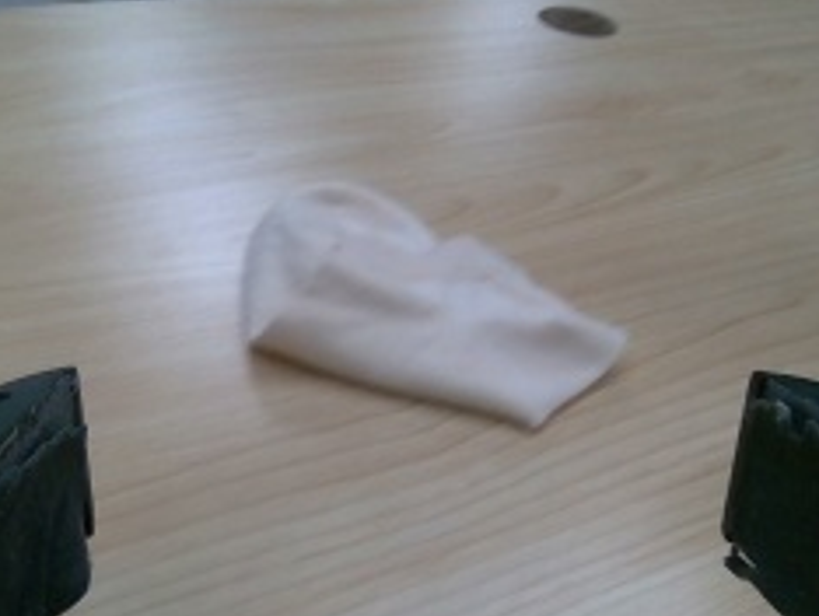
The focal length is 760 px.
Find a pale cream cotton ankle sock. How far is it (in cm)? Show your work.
Location: (407, 313)
Edges: (250, 248), (606, 367)
Size in pixels = √((606 - 250)² + (367 - 248)²) = 375 px
Actual size ≈ 12.5 cm
Distance = focal length · actual size / size in pixels = 760 · 12.5 / 375 = 25.3 cm
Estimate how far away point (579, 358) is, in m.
0.237
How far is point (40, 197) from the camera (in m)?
0.290
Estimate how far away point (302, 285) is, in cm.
23.7
